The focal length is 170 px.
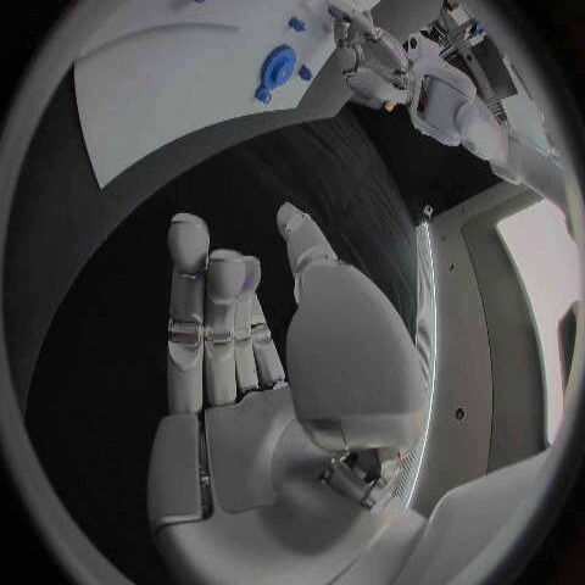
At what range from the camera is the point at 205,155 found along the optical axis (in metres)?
0.218

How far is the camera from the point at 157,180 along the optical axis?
16.4cm

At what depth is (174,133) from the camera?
0.128 m

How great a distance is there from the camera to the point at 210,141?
0.663 ft
